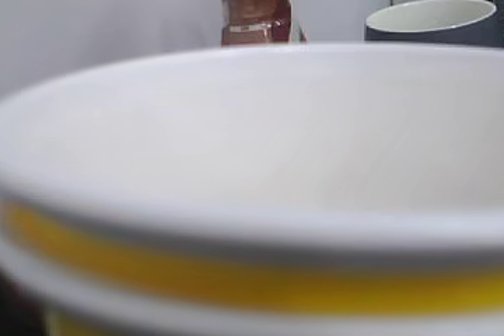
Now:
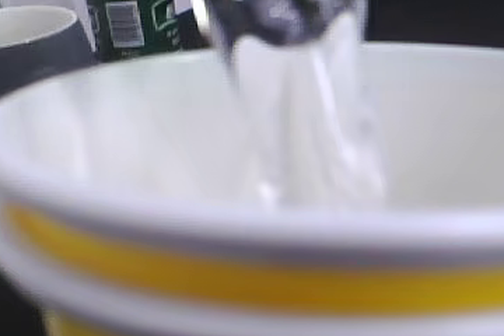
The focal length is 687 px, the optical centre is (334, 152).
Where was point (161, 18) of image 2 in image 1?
out of view
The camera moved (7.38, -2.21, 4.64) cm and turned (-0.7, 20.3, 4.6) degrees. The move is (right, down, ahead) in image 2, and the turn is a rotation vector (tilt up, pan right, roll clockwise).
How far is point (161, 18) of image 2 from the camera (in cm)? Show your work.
Same point in image 1: out of view, so can't triangulate
Depth by eye ≈ 45.8 cm
